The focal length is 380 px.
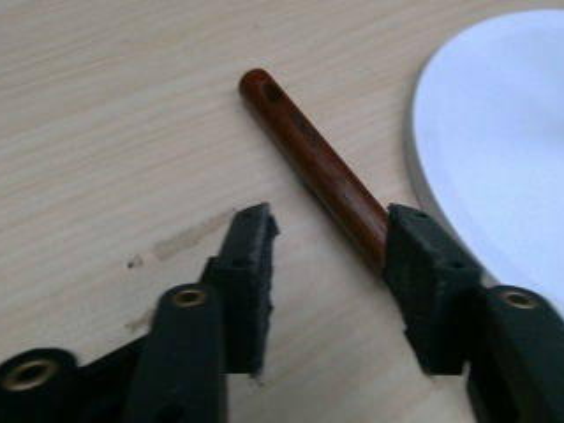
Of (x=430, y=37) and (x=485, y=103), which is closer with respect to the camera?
(x=485, y=103)

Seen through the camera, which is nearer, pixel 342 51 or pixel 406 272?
pixel 406 272

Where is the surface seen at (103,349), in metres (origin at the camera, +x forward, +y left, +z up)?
(0.142, 0.066, -0.051)

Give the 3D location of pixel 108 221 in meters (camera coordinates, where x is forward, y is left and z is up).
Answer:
(0.167, 0.075, -0.004)

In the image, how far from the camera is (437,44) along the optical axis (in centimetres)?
22.1

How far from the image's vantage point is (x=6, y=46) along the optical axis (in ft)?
0.742

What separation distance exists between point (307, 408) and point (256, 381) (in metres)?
0.020

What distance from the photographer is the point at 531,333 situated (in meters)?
0.059

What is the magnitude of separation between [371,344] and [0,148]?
0.628ft

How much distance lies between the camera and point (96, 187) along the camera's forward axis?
176mm

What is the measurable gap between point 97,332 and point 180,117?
0.107 meters

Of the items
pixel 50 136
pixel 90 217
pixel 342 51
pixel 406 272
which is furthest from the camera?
pixel 342 51

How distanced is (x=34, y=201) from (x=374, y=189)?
0.498 feet

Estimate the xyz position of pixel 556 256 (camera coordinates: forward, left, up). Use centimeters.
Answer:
(14.9, -11.1, -1.8)

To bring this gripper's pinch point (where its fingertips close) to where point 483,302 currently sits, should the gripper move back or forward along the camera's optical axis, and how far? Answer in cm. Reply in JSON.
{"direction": "back", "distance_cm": 4.5}

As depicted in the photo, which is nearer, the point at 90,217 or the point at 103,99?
the point at 90,217

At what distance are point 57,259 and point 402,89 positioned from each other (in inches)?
7.28

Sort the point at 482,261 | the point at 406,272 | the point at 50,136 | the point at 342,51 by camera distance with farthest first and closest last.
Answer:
1. the point at 342,51
2. the point at 50,136
3. the point at 482,261
4. the point at 406,272

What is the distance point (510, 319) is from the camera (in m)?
0.062

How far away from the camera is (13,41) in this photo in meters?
0.228

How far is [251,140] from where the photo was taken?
0.617 ft

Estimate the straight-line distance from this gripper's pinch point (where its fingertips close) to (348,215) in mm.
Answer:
43

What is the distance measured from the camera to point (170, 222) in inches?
6.56

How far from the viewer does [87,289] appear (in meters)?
0.153

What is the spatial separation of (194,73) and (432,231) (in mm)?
171

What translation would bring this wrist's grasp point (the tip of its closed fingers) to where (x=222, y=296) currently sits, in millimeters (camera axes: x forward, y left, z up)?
(-37, 25, -9)

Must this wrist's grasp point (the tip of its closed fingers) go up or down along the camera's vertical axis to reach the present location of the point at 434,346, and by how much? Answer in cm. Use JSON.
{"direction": "down", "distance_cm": 2.0}
